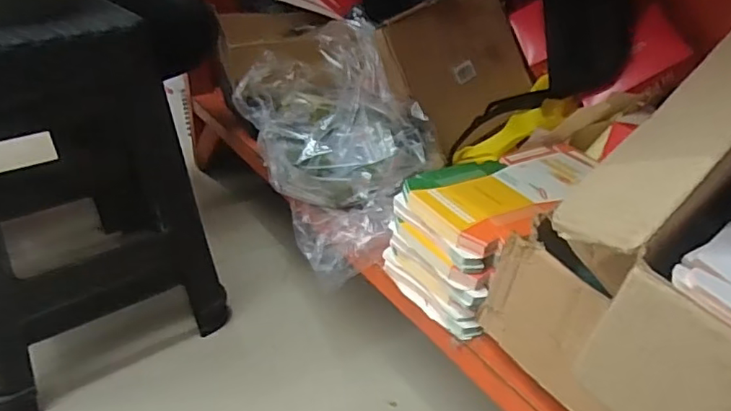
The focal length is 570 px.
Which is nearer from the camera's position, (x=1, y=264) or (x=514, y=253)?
(x=514, y=253)

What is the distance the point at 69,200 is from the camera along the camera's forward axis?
0.74m

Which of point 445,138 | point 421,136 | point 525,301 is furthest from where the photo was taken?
point 445,138

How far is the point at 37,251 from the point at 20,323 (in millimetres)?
103

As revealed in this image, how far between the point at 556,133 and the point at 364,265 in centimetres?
36.8

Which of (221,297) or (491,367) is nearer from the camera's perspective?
(491,367)

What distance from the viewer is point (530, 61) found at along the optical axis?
3.436 ft

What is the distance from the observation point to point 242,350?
0.99m

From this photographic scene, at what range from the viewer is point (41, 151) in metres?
0.69

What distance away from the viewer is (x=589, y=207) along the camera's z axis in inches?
19.56

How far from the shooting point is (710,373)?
0.39 metres

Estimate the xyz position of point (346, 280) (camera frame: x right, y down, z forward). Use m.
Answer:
(-0.027, 0.109, 0.840)

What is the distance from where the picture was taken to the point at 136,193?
795mm

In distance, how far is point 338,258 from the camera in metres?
0.84

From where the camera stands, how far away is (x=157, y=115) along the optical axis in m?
0.79

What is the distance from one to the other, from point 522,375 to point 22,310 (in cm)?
63.0

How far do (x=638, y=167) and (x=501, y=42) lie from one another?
608 millimetres

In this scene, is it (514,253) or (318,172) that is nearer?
(514,253)

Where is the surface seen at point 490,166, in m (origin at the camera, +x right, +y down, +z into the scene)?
(0.184, -0.057, 0.840)

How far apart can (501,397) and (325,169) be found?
0.43m

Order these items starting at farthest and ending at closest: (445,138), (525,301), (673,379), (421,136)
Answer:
(445,138) > (421,136) > (525,301) > (673,379)

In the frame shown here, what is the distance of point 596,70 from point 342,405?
0.72m

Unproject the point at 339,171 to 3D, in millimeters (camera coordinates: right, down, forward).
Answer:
(-41, -53, 899)
